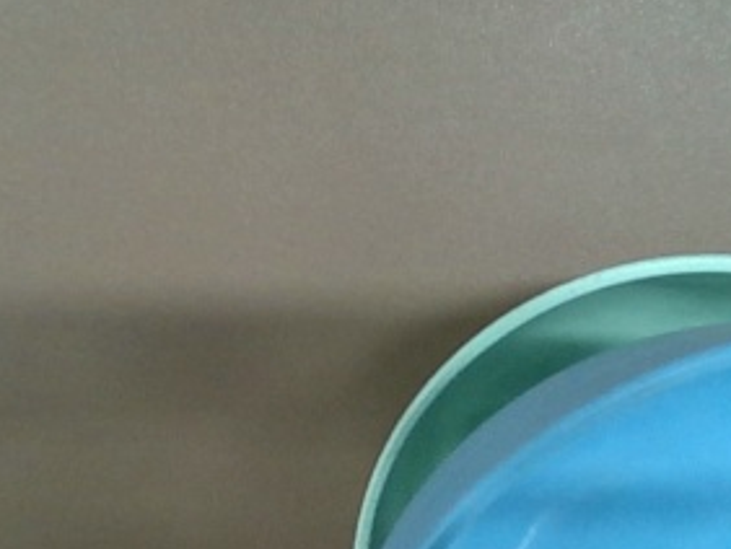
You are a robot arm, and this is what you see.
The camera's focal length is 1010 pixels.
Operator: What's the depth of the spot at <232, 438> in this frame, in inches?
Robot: 9.9 inches
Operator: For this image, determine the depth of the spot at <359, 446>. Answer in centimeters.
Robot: 24.8 centimeters
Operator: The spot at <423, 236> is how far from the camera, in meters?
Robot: 0.239 meters
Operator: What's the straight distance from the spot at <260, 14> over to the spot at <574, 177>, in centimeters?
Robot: 8.1 centimeters
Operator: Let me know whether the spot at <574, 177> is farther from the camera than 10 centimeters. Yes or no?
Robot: yes
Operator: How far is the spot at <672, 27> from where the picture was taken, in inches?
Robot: 8.9 inches
